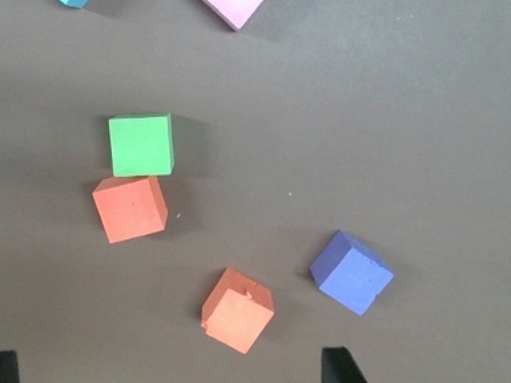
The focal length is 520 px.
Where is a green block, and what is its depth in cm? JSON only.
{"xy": [141, 138], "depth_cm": 52.4}
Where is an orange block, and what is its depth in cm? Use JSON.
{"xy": [238, 305], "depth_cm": 56.3}
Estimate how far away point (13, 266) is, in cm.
62.5
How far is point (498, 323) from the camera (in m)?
0.618
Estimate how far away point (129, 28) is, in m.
0.557
